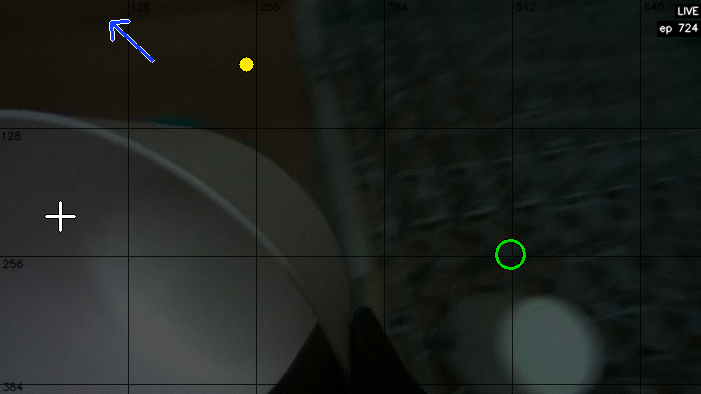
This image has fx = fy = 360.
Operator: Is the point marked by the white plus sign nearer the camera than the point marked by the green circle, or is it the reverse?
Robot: the point marked by the white plus sign
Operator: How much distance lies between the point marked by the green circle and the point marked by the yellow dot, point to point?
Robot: 35.5 centimetres
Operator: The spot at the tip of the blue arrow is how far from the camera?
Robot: 42.4 centimetres
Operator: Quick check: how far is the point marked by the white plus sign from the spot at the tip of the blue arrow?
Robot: 43.5 centimetres
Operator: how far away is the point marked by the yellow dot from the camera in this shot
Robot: 41.7 centimetres
